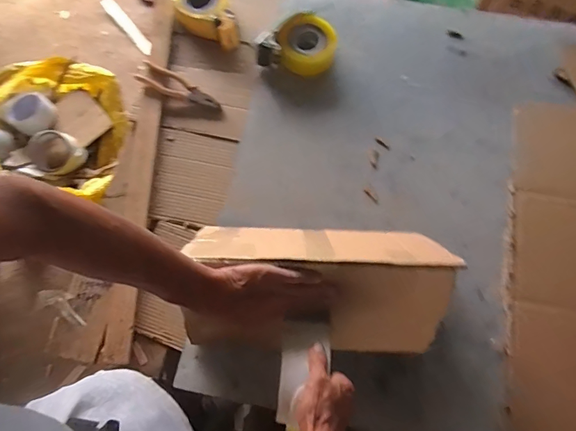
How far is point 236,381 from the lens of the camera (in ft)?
2.19

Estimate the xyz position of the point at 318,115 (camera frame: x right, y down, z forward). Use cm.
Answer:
(6.5, -21.7, 84.9)

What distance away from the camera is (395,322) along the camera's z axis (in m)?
0.59

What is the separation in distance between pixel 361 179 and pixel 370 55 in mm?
288

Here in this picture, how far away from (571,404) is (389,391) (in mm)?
299

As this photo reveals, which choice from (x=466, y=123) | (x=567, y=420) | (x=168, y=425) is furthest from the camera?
(x=466, y=123)

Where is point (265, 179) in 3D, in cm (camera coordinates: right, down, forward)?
(-4.6, -7.4, 79.2)

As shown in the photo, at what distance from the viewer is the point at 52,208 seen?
356 mm

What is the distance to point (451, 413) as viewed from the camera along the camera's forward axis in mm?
644

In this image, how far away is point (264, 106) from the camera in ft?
2.75

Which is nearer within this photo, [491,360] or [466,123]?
[491,360]

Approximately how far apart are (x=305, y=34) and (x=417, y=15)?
0.28m

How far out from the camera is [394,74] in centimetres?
86.2

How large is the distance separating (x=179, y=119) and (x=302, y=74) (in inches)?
11.16

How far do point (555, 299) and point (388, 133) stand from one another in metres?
0.44

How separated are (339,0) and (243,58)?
0.878 ft

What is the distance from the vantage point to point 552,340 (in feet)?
2.27

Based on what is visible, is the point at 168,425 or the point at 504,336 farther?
the point at 504,336

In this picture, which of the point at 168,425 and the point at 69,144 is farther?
the point at 69,144

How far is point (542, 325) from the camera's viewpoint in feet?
2.32

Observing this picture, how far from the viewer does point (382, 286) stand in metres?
0.55

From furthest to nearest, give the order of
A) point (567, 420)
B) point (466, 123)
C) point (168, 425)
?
point (466, 123), point (567, 420), point (168, 425)

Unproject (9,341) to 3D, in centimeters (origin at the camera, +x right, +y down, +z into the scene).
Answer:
(-90.7, 41.1, 127.9)
